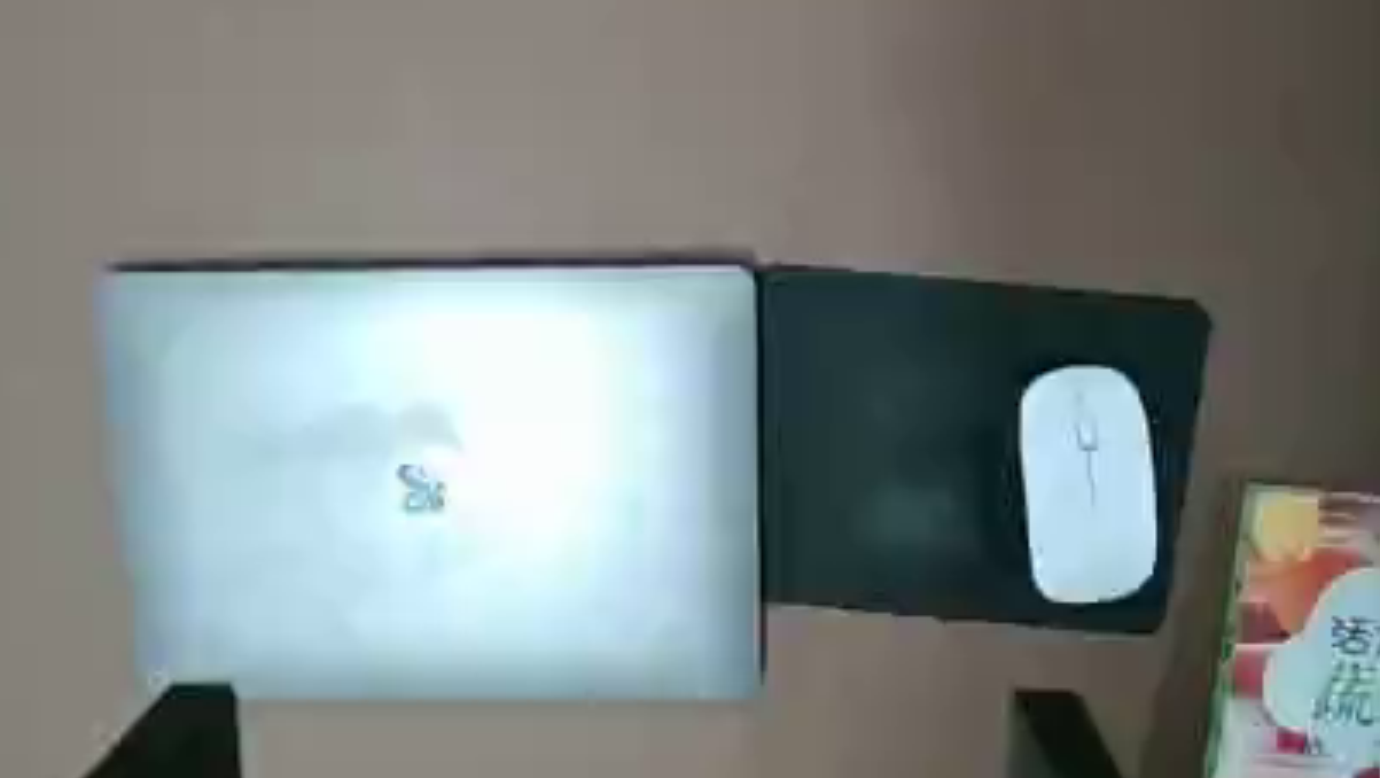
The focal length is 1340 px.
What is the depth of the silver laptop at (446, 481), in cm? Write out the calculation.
Physical span ~ 30.2 cm
Edges: (115, 481), (755, 481)
Apparent span = 755 - 115 = 640 px
Distance from the camera = focal length * physical span / apparent span = 1340 * 30.2 / 640 = 63.2 cm
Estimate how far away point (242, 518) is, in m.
0.626
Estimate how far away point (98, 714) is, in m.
0.658
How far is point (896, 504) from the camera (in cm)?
62.2
